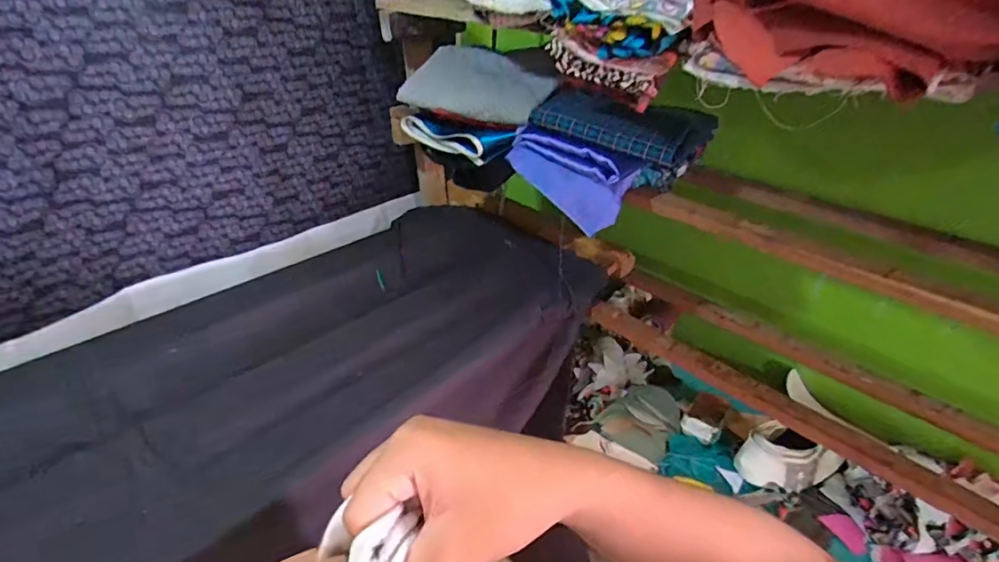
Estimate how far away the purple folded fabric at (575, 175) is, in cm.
74.8
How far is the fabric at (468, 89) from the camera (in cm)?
88.5
